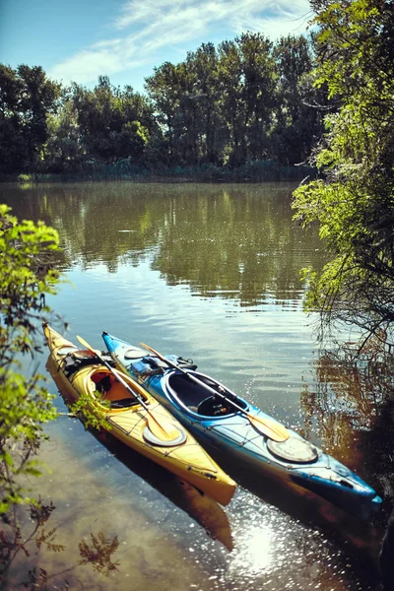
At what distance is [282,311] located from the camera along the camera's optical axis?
1176cm

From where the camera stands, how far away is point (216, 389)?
738 cm

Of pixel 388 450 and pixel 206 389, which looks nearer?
pixel 388 450

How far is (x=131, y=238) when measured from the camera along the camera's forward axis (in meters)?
21.4

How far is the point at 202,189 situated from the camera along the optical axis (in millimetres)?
45281

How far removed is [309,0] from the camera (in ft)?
23.2

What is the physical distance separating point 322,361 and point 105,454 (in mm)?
4479

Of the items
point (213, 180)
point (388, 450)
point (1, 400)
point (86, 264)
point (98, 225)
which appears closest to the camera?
point (1, 400)

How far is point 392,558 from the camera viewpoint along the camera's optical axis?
421 cm

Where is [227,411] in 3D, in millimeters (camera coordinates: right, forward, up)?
(423, 6938, -1631)

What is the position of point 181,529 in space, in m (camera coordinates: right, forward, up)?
(-0.16, 5.29, -2.51)

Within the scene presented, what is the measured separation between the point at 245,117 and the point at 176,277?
48509 mm

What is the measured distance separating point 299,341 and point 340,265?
2183 mm

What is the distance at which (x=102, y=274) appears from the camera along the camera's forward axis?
15.7m

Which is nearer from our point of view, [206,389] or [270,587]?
[270,587]

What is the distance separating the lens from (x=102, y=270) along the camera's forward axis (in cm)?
1625

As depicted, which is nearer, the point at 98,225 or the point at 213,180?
the point at 98,225

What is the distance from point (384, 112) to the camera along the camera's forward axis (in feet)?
23.7

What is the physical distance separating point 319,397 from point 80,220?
69.5 feet

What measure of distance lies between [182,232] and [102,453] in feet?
53.9

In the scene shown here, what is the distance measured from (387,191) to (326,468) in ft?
13.3

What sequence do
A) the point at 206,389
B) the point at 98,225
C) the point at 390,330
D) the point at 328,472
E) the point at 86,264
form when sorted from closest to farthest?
the point at 328,472 < the point at 206,389 < the point at 390,330 < the point at 86,264 < the point at 98,225

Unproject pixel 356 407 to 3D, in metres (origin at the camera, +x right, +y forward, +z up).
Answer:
(2.46, 7.62, -1.73)
